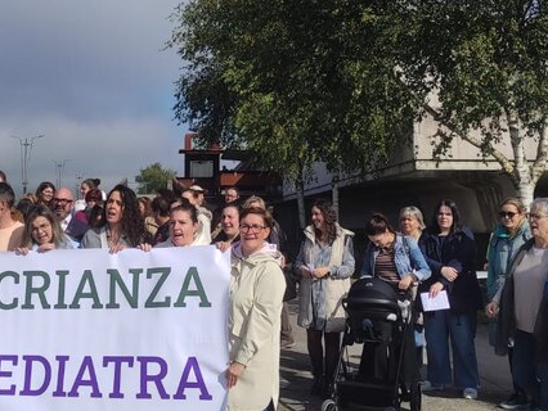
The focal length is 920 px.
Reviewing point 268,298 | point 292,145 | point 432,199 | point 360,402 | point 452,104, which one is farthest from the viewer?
point 432,199

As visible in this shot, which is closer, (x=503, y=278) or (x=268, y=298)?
(x=268, y=298)

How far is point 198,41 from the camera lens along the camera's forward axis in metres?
31.7

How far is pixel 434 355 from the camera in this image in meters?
9.54

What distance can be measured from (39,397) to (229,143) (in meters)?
29.5

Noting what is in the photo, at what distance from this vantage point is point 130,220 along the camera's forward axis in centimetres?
704

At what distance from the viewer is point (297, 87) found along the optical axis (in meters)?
16.3

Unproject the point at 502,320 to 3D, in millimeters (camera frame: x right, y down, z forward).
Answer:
(1929, 969, 8350)

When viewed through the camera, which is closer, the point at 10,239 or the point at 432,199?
the point at 10,239

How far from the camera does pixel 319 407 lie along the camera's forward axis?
873 centimetres

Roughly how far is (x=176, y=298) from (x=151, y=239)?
2220 millimetres

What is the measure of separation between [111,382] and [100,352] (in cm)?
20

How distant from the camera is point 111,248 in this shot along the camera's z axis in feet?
21.1

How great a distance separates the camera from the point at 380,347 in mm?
8213

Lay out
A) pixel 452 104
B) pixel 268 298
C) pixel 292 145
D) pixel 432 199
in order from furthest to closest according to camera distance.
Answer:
pixel 432 199
pixel 292 145
pixel 452 104
pixel 268 298

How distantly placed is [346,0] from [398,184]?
19258 mm

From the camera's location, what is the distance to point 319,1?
15352 mm

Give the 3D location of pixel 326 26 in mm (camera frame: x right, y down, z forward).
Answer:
(876, -3042, 15698)

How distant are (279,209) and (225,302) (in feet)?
150

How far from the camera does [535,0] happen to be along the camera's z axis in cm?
1410

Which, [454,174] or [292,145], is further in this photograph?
[454,174]

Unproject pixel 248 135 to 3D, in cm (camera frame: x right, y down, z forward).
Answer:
(-66, -182, 2401)

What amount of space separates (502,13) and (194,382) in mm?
10067
